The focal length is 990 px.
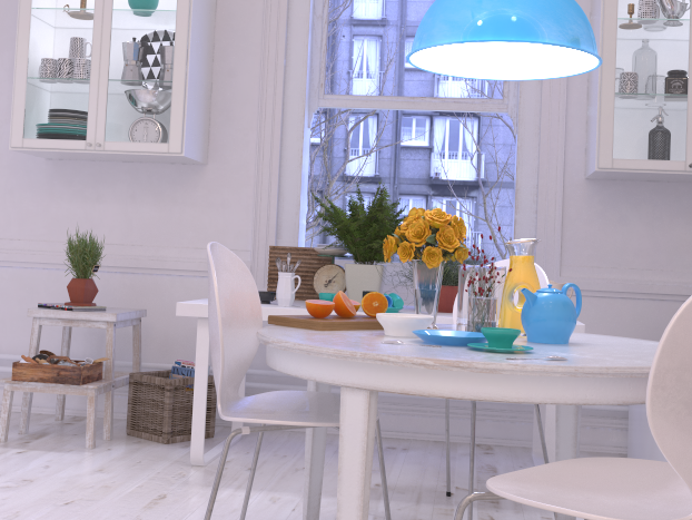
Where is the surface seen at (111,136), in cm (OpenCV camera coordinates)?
(-105, -56, 442)

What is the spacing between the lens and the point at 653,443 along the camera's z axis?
3723 mm

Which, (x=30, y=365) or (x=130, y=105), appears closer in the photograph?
(x=30, y=365)

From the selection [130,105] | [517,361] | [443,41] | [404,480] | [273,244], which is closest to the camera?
[517,361]

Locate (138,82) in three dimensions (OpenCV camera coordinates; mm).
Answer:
(-932, -795, 4407)

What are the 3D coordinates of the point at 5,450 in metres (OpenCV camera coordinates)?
(-1.34, 0.75, 3.94)

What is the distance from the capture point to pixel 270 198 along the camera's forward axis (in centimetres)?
473

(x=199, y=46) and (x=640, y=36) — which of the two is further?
(x=199, y=46)

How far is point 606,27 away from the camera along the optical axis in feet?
13.6

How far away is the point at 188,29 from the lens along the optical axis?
14.4 feet

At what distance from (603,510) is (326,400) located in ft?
3.67

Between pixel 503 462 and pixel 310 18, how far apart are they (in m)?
2.27

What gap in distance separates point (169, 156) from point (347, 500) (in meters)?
2.68

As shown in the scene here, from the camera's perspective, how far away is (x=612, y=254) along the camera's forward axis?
4528 mm

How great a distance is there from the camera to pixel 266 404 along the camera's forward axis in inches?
101

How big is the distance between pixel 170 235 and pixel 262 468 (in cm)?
143

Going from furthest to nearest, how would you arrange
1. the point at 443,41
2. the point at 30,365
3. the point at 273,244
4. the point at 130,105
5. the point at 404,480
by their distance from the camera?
1. the point at 273,244
2. the point at 130,105
3. the point at 30,365
4. the point at 404,480
5. the point at 443,41

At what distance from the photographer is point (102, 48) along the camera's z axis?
4430mm

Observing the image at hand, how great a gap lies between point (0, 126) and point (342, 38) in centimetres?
176

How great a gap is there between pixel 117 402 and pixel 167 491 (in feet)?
4.94

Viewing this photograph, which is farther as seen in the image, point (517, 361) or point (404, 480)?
point (404, 480)

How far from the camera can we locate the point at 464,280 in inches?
106

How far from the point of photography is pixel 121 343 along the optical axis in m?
4.82
